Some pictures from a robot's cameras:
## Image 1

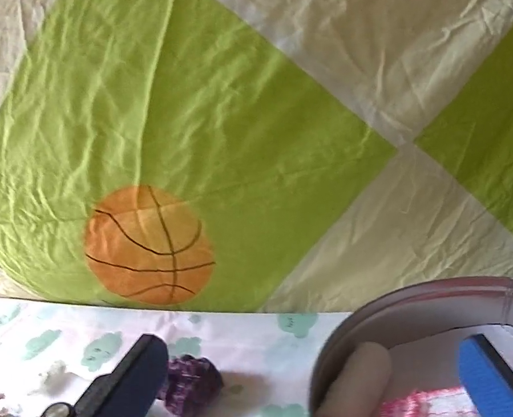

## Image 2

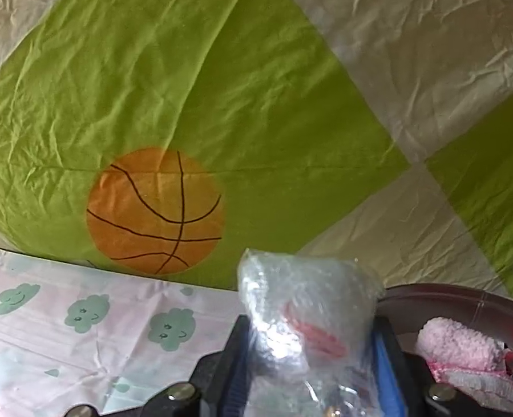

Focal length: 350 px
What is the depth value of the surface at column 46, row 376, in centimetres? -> ~22.1 centimeters
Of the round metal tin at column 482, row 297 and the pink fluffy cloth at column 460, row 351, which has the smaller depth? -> the pink fluffy cloth
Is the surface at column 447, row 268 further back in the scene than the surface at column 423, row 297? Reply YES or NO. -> YES
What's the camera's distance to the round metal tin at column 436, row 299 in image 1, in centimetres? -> ~26.3 centimeters
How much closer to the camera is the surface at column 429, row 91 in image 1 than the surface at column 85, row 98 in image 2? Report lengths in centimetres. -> 4.3 centimeters
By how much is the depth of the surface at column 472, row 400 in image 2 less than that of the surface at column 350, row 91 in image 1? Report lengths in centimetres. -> 20.1 centimeters
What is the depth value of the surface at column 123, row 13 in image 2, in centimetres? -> ~27.2 centimeters
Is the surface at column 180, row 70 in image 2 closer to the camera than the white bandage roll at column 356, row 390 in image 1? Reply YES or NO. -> NO
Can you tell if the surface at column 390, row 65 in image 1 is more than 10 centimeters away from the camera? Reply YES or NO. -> YES
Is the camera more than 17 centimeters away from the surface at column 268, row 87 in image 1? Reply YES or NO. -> YES
